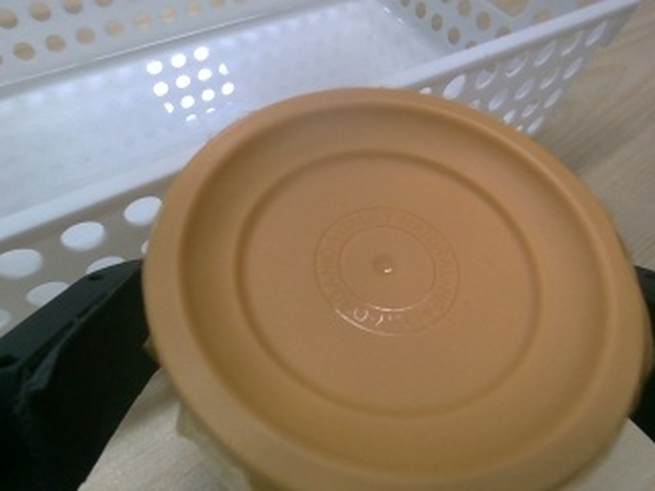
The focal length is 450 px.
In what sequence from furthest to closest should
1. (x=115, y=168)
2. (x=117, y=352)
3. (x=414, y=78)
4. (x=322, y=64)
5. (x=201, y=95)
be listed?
(x=322, y=64), (x=201, y=95), (x=115, y=168), (x=414, y=78), (x=117, y=352)

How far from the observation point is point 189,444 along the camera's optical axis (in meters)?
0.133

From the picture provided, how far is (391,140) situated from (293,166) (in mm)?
19

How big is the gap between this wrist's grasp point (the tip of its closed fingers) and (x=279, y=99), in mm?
137

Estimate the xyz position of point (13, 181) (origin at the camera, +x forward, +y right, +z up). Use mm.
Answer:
(180, -130, 27)

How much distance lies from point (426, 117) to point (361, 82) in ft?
0.530

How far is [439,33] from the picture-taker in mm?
243

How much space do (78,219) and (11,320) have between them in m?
0.030

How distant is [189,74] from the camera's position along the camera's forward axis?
8.79 inches

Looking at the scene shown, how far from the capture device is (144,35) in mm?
227

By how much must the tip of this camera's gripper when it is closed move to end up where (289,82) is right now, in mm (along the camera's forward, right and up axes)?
(113, -27, 91)

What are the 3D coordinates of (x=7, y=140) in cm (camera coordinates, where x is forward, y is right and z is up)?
(19.1, -14.1, 4.6)

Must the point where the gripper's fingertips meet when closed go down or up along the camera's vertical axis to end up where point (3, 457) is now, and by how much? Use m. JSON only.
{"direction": "down", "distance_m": 0.020}

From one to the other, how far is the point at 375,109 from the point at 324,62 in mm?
175

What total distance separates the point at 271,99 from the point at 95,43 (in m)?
0.091

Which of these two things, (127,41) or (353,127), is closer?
(353,127)

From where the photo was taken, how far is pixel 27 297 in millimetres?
102

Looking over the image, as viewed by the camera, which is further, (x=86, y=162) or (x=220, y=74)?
(x=220, y=74)

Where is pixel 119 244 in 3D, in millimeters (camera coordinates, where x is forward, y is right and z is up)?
(106, -50, 0)

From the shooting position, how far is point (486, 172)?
0.265 ft

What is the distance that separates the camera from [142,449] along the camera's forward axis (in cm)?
13.2

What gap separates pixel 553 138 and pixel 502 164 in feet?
0.545

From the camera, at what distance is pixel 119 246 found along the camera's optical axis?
0.344 feet

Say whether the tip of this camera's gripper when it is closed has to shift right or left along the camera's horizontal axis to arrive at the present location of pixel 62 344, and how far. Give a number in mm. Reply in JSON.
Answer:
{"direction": "left", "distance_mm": 45}

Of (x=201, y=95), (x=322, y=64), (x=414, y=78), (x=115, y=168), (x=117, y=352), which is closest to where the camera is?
(x=117, y=352)

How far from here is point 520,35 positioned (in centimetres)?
13.3

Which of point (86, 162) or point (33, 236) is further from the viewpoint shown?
point (86, 162)
